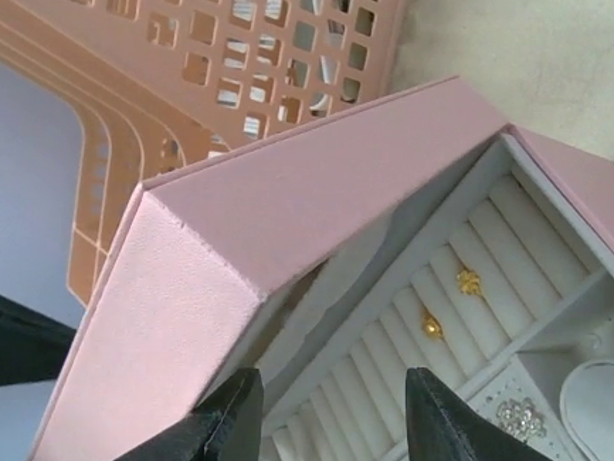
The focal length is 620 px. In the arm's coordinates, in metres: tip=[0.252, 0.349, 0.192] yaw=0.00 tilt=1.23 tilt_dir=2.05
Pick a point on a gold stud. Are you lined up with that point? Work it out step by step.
Gold stud: at (467, 277)
Where the gripper would land if lowered straight down: (332, 379)
Error right in the image: about -0.041 m (measured parallel to the ground, though from here the point appears right of the landing spot)
Error up in the image: about 0.040 m
Image right, in the arm's axes = (cos(yaw), sin(yaw)) = (cos(0.00), sin(0.00)) = (1.000, 0.000)
Image up, in the arm's axes = (-sin(yaw), cos(yaw)) = (0.000, 1.000)
Move = error right * image right + error up * image up = -0.041 * (1.000, 0.000) + 0.040 * (0.000, 1.000) = (-0.041, 0.040) m
Goal = tip + move = (0.252, 0.349) + (-0.041, 0.040) = (0.211, 0.389) m
Distance to move = sqrt((-0.041)^2 + 0.040^2) = 0.057 m
Lined up (within 0.02 m)? 0.057 >= 0.02, so no
